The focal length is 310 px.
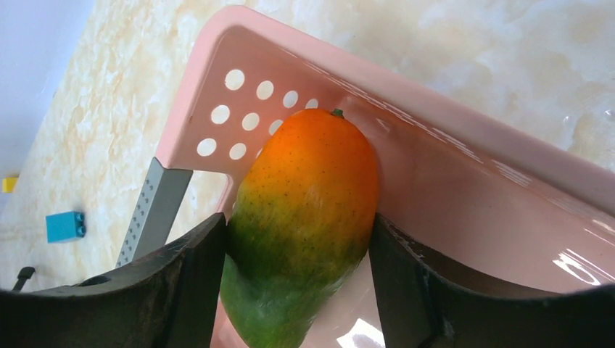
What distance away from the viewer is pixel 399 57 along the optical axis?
0.153 m

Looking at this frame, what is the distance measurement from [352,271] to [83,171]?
38.3 centimetres

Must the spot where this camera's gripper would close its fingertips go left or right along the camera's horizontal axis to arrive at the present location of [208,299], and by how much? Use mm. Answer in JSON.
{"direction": "left", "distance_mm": 28}

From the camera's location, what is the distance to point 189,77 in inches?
4.33

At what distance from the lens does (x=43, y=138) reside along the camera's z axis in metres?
0.465

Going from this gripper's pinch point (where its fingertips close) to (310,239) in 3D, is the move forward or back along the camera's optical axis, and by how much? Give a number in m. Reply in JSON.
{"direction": "back", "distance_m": 0.040}

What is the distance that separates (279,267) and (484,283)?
6.7 cm

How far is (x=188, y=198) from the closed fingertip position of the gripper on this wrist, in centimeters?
13.6

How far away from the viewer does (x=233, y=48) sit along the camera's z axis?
0.107 meters

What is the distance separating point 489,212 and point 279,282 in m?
0.090

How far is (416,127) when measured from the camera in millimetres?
144

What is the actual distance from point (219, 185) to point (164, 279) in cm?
15.8

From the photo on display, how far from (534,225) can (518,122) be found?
0.041 m

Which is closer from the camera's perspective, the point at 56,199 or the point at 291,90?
the point at 291,90

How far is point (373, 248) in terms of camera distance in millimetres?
124

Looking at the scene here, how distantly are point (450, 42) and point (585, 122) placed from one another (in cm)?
6.1

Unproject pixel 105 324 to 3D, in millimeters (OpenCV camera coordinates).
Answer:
(-33, 24, 51)

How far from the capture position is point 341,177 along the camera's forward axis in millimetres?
112

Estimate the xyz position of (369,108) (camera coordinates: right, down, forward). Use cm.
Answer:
(3.1, -3.4, 15.8)

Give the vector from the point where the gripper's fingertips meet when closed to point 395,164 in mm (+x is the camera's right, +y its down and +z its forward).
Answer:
(46, -26, 2)

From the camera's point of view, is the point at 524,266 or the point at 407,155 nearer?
the point at 524,266

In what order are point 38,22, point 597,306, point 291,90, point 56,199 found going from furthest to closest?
point 56,199 > point 38,22 > point 291,90 > point 597,306

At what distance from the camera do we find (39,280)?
464 mm

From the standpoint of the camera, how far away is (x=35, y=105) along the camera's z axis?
1.569ft

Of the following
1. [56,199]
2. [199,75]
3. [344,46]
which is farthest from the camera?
[56,199]

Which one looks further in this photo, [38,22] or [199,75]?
[38,22]

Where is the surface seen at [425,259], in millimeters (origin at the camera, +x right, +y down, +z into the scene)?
(34, 24, 91)
